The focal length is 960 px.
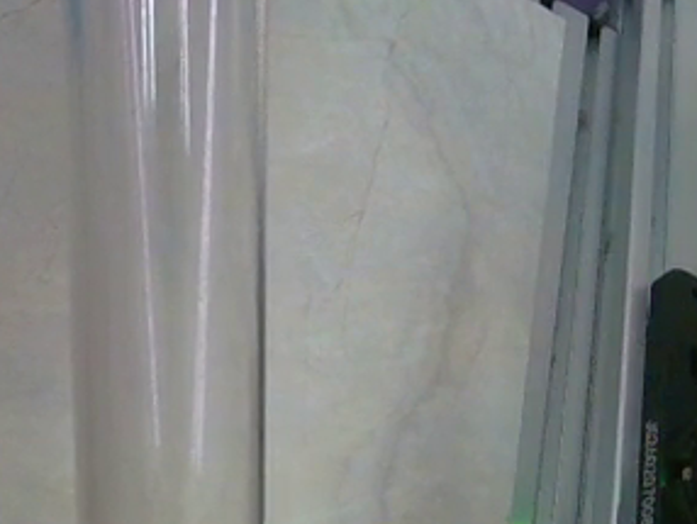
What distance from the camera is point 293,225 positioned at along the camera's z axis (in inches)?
13.74

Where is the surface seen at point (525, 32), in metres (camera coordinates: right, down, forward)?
(0.080, -0.106, 0.479)

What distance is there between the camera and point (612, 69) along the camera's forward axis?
51.8 cm

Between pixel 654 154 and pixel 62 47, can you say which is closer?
pixel 62 47

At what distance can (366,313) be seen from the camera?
344mm

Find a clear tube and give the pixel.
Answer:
[169,230]

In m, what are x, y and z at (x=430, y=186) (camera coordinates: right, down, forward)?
(0.030, -0.029, 0.394)

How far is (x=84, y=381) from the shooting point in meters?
0.269

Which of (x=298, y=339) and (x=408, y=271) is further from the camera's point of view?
(x=408, y=271)

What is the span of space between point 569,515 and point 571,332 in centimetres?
7.9

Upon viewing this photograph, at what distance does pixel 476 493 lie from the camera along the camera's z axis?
12.92 inches

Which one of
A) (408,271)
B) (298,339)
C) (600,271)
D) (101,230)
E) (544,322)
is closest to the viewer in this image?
(101,230)

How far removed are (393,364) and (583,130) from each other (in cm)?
19.3

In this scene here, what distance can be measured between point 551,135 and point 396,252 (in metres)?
0.124

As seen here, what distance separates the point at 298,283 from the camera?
336mm

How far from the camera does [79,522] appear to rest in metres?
0.251

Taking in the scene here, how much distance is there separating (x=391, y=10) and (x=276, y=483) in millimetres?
234

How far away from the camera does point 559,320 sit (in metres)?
0.399
